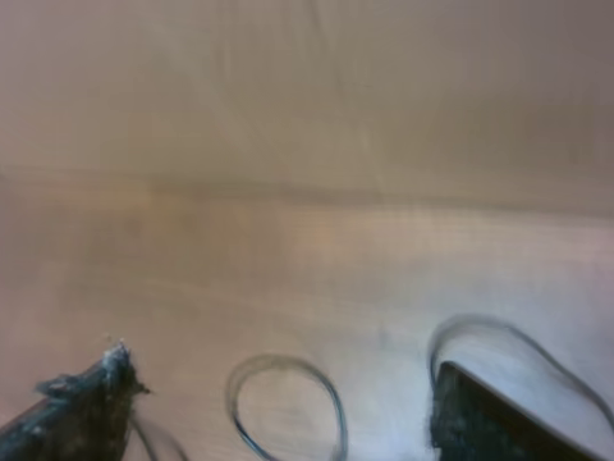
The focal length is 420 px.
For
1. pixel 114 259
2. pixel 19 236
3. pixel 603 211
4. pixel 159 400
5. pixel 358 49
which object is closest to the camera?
pixel 358 49

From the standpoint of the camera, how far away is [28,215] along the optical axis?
29.61 inches

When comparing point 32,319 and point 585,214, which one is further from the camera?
point 32,319

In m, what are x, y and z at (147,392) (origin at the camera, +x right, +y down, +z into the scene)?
(-0.198, 0.201, 0.506)

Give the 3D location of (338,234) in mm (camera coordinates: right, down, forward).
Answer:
(38, 5, 506)

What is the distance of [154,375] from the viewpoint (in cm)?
51.4

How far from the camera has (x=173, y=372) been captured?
19.91 inches

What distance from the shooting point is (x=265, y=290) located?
509mm

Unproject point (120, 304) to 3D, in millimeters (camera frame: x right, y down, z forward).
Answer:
(-266, 105, 581)

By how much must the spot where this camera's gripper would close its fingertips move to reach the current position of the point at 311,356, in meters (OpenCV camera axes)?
(0.009, 0.103, 0.360)

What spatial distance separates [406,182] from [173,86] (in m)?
0.263

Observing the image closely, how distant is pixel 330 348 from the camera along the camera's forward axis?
45.1 centimetres

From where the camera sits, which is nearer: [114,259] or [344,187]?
[344,187]

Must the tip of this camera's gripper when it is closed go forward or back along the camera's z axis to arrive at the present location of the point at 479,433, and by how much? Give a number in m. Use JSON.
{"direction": "back", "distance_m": 0.019}

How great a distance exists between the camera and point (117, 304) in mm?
584

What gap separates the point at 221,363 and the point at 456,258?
291mm

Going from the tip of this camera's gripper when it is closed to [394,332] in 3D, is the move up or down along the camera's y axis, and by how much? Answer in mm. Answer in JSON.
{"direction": "down", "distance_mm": 71}

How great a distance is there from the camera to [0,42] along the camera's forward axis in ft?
1.357

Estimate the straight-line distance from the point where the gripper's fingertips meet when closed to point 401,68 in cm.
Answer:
27.9

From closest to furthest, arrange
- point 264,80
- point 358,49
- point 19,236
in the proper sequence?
point 358,49 → point 264,80 → point 19,236

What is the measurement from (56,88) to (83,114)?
48mm

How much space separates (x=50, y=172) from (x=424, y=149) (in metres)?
0.701

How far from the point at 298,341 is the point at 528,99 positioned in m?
0.321

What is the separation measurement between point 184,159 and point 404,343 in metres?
0.360

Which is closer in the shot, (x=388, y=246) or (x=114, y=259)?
(x=388, y=246)

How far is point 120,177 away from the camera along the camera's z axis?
2.232 ft

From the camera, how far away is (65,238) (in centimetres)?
68.5
